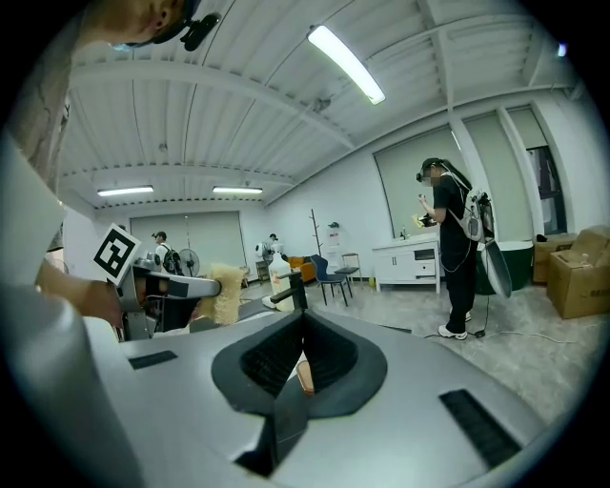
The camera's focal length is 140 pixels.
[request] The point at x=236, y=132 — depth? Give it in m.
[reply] 1.83 m
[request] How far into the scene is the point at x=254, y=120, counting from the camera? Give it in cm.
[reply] 170 cm
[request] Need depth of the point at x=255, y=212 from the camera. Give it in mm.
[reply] 5119 mm
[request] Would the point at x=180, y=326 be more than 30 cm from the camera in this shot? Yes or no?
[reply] no
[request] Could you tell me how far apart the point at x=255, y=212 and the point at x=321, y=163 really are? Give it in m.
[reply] 3.04 m
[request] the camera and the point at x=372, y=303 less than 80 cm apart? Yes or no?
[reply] no
